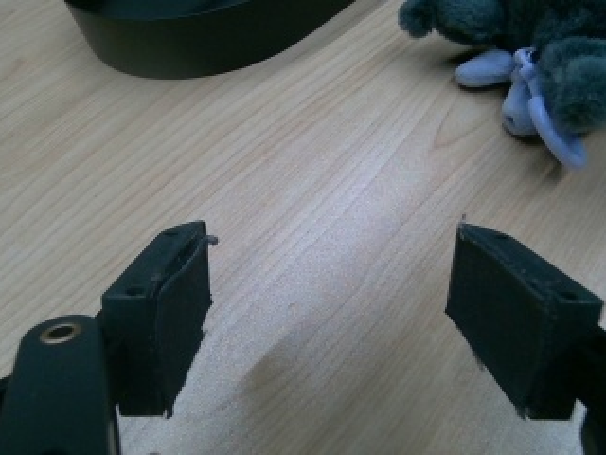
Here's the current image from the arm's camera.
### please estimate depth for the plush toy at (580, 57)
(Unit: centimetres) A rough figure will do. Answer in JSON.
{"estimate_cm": 13}

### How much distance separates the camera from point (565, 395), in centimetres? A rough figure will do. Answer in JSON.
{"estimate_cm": 7}

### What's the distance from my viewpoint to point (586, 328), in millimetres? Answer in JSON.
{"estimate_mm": 67}

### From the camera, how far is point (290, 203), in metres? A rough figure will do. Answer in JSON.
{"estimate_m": 0.15}

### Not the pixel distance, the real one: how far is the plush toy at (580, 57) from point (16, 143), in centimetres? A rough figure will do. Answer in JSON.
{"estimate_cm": 23}

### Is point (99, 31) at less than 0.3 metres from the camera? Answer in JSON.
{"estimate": true}

